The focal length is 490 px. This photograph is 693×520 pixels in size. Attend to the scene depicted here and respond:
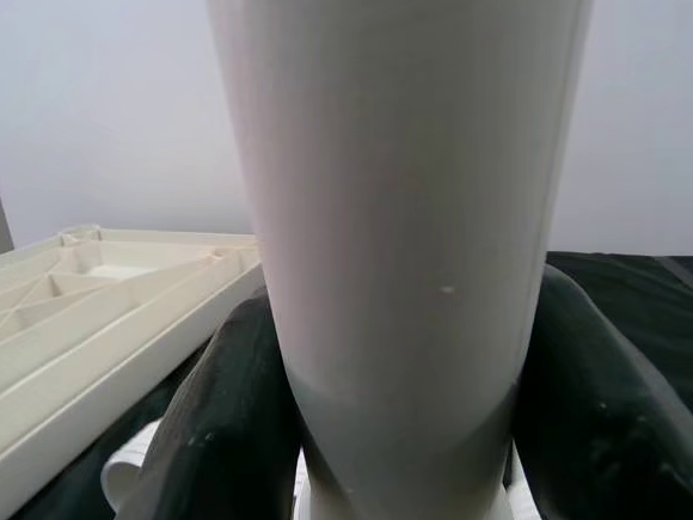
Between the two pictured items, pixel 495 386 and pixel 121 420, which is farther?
pixel 121 420

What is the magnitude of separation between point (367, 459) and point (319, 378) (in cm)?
1.4

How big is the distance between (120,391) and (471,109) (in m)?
0.350

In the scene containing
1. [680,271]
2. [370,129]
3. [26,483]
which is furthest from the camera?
[680,271]

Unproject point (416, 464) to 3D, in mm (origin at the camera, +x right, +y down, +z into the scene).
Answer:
(9, 26, 63)

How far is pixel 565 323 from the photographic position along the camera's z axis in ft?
0.207

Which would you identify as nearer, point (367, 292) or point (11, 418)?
point (367, 292)

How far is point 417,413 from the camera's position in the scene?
5.8cm

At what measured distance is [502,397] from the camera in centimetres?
6.3

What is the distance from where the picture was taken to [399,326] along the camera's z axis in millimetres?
53

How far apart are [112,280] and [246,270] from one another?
0.163m

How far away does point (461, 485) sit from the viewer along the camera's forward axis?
68 millimetres

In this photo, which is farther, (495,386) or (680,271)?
(680,271)

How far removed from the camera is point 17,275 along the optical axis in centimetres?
55.8

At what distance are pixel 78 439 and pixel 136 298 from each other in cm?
21.7

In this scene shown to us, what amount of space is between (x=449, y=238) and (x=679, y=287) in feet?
1.885

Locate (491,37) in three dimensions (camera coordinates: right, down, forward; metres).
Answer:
(0.015, -0.023, 0.049)

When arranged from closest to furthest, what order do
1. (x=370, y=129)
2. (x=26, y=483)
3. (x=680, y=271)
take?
(x=370, y=129) < (x=26, y=483) < (x=680, y=271)

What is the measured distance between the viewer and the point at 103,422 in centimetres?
32.2

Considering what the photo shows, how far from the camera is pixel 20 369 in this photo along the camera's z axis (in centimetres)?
39.1

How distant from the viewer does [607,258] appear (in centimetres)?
53.8

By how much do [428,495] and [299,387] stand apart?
0.93 inches

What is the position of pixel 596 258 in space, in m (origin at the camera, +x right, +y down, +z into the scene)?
(0.282, -0.002, 0.541)
